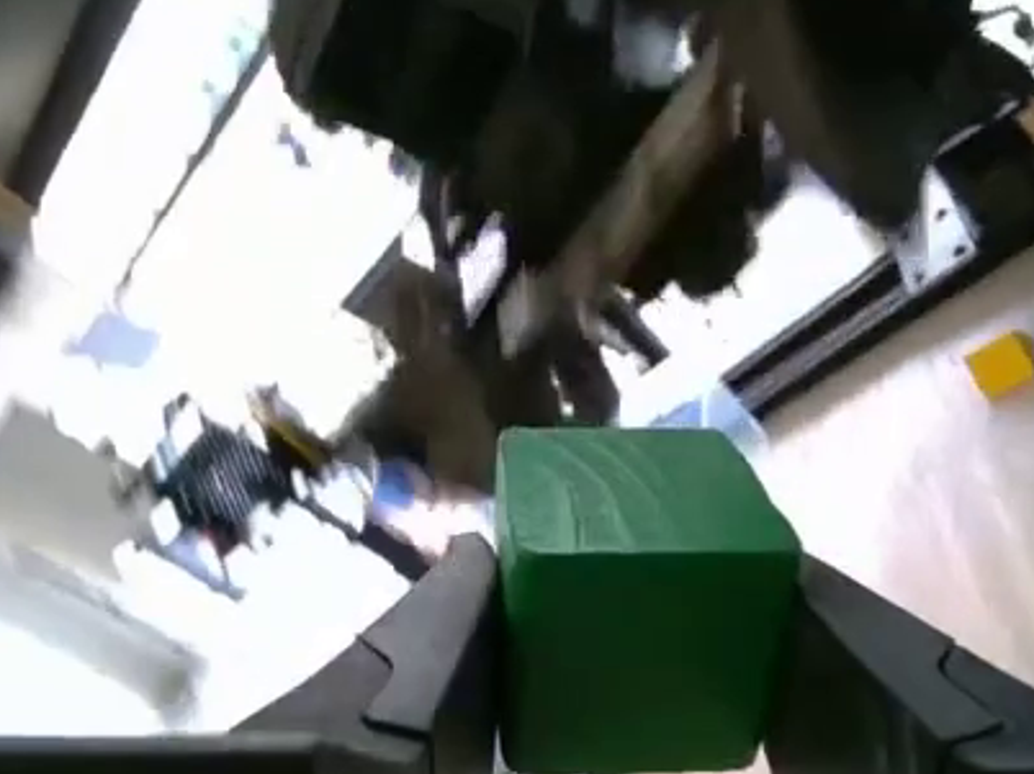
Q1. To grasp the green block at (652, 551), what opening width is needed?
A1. 3.0 cm

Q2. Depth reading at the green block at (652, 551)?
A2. 8.2 cm

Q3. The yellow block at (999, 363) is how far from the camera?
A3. 47.6 cm

